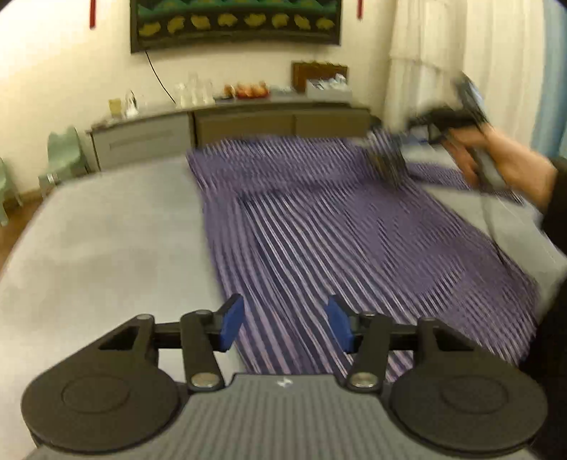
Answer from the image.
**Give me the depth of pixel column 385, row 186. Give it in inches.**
18.7

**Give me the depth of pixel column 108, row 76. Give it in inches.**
48.5

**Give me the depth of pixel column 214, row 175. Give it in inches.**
18.4

